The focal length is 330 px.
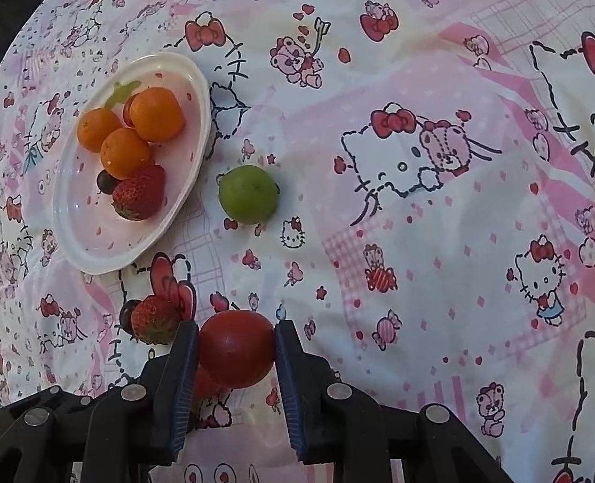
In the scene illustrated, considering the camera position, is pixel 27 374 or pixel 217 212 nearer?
pixel 217 212

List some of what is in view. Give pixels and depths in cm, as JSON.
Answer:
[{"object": "red round fruit", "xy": [236, 352], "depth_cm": 11.1}, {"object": "pink cartoon-print bedspread", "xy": [436, 213], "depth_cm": 13.5}]

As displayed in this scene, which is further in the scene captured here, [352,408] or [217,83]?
[217,83]

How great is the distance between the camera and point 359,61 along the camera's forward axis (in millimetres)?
173

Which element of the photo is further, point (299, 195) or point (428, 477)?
point (299, 195)

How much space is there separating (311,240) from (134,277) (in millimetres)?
142

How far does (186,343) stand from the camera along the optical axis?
0.097m

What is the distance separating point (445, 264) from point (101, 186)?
26.6cm

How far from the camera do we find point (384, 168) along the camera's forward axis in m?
0.150

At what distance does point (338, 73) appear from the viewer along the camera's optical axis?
0.179 meters

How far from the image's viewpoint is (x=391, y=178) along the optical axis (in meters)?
0.147

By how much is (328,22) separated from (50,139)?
1.054 feet

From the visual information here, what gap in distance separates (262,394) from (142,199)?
15.3 centimetres

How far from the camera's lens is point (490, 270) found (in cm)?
12.6

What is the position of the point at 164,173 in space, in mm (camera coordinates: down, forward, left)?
(-52, 231, 99)

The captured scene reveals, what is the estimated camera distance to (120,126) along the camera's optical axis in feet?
0.850

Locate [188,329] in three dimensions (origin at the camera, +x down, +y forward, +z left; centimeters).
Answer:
(3.1, 10.6, 3.7)

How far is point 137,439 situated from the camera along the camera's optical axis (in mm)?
58
